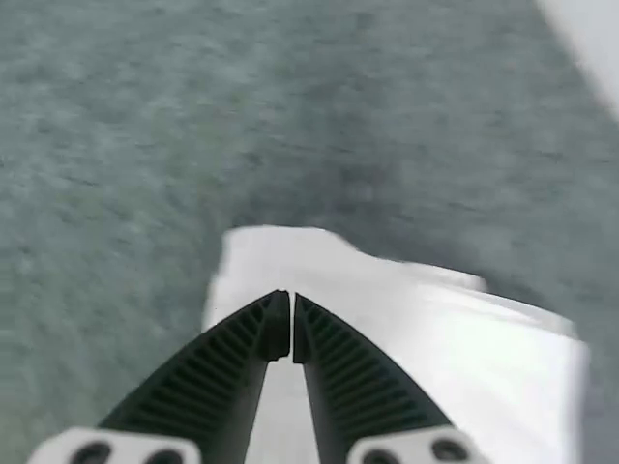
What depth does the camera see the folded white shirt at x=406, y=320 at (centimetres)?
18.7 centimeters
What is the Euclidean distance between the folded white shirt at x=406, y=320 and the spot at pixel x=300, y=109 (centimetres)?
10.7 centimeters
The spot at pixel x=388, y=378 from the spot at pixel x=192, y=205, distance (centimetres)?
11.8 centimeters
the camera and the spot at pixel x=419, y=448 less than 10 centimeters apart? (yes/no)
Yes
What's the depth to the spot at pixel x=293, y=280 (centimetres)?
18.2 centimeters
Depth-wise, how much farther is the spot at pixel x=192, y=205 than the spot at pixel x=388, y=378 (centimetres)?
8.6 centimeters
